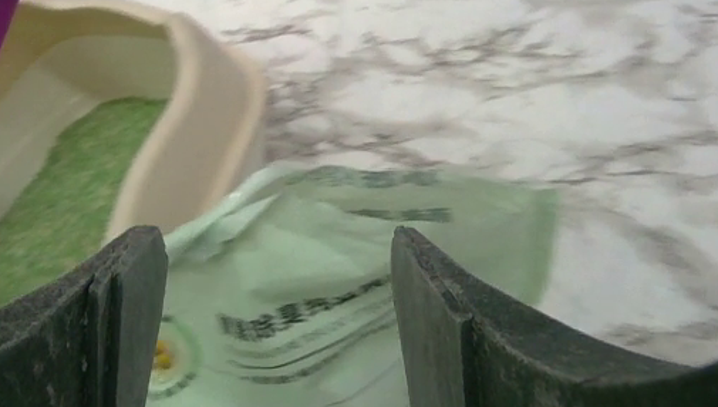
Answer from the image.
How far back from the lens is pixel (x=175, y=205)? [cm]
approximately 42.0 centimetres
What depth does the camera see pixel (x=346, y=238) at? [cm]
approximately 25.8 centimetres
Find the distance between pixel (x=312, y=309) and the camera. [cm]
approximately 28.0 centimetres
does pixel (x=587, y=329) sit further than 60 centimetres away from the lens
no
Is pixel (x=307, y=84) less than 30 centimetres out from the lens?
no
